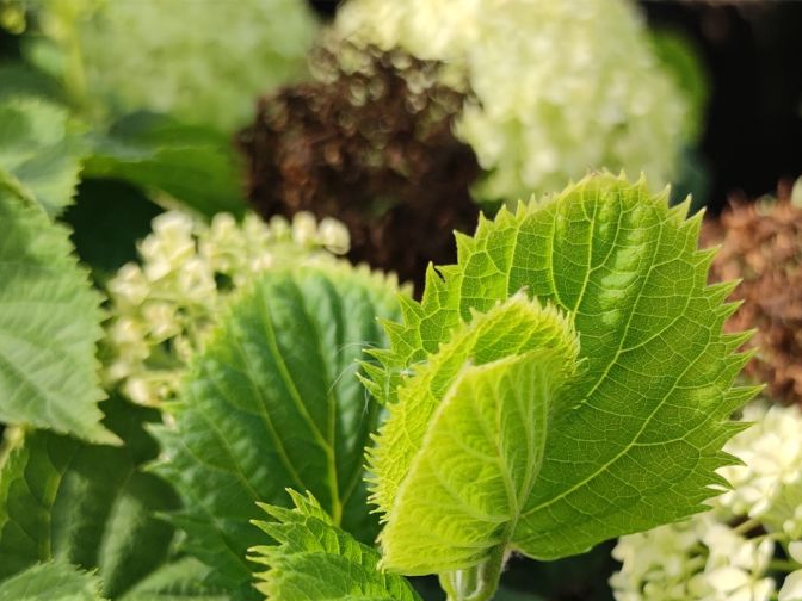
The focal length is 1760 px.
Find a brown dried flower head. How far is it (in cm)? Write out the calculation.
Location: (366, 156)
Opposite edges: (276, 92), (472, 228)
Span in pixels = √((472 - 276)² + (228 - 92)²) = 239 px
True span ≈ 6.7 cm
Depth = focal length × true span / span in pixels = 1760 × 6.7 / 239 = 49.3 cm
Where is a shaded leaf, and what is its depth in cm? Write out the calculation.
Location: (276, 413)
Opposite edges: (209, 568), (340, 270)
Span in pixels = √((340 - 209)² + (568 - 270)²) = 326 px
True span ≈ 7.0 cm
Depth = focal length × true span / span in pixels = 1760 × 7.0 / 326 = 37.8 cm
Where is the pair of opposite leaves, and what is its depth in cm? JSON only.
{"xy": [472, 481], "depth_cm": 30.5}
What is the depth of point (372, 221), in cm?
49.3
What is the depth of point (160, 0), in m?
0.598
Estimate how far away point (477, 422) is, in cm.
29.5
